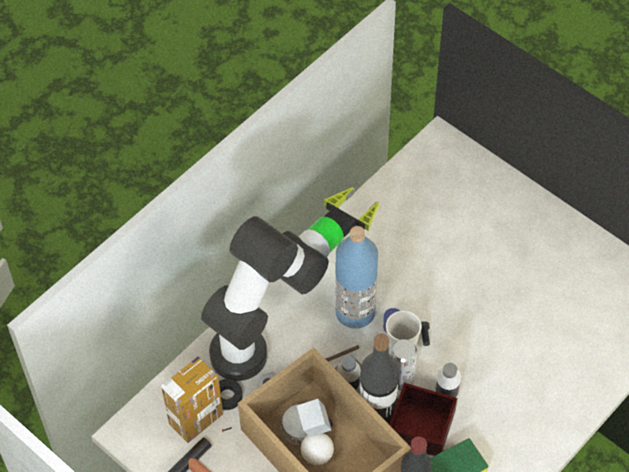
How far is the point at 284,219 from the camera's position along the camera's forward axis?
362.3cm

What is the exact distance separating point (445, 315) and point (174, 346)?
2.285ft

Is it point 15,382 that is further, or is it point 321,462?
point 15,382

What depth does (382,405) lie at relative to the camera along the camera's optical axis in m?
3.023

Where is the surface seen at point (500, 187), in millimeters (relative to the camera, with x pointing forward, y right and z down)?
(3441, 429, -112)

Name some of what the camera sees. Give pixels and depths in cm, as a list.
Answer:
- can (405, 360): 304.4 cm
- block (314, 418): 296.1 cm

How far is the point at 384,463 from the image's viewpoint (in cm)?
293.1

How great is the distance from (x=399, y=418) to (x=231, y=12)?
212.9 centimetres

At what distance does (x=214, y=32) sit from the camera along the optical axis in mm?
4826

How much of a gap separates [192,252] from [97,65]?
1.581 m

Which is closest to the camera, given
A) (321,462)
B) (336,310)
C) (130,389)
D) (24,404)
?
(321,462)

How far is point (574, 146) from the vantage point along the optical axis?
10.657 ft

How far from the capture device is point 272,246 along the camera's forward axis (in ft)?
9.628

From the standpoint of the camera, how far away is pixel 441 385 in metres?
3.082

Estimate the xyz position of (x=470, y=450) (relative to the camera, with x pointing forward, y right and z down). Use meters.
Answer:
(3.035, 0.318, 0.436)

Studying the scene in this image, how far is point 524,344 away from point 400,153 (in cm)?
57.4

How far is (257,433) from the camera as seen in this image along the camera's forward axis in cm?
301.9

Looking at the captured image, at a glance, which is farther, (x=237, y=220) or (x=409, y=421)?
(x=237, y=220)
